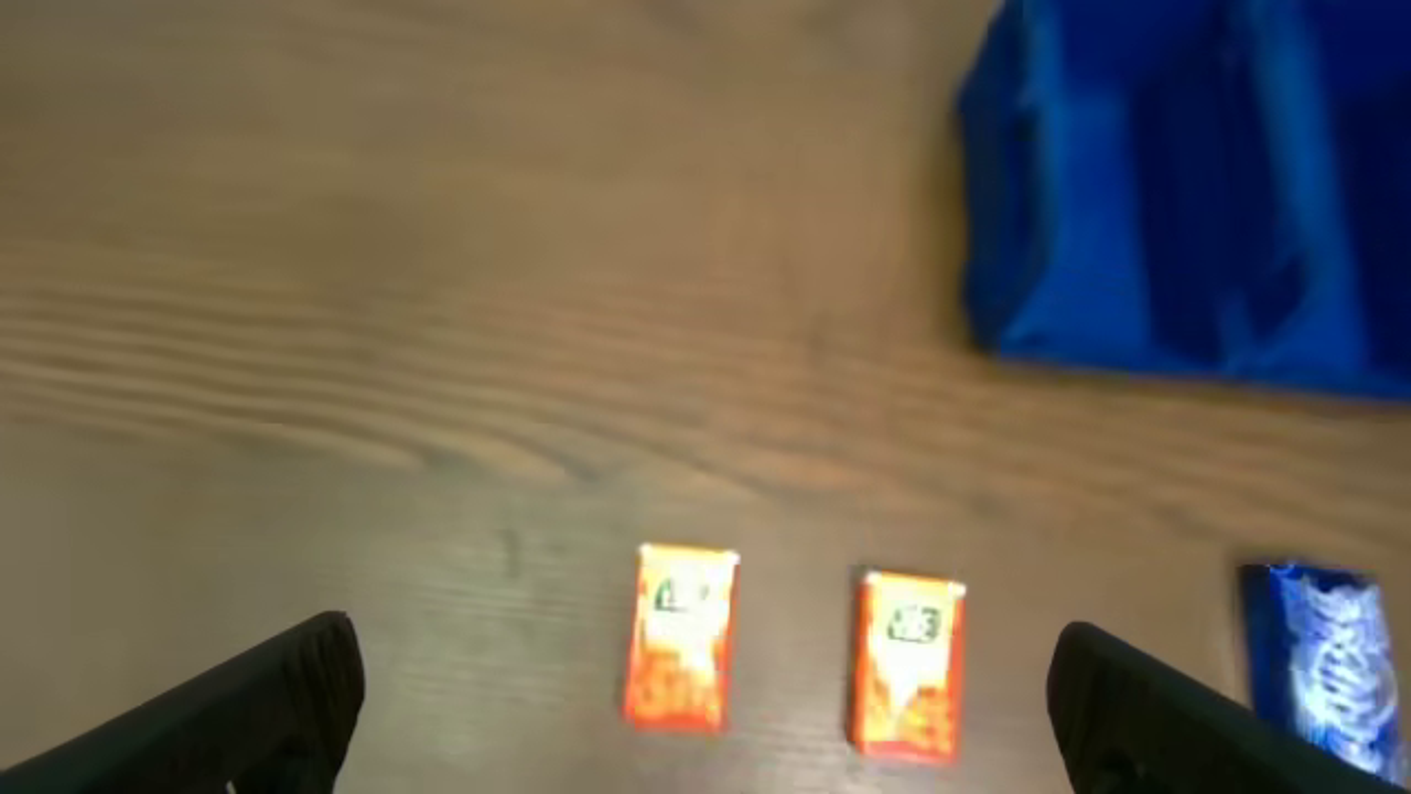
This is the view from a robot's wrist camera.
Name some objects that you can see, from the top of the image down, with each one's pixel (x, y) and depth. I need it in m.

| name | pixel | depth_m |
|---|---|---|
| blue plastic bin | [1220, 188] | 0.283 |
| orange snack box | [680, 649] | 0.256 |
| blue snack packet | [1319, 653] | 0.256 |
| orange snack box | [909, 667] | 0.259 |

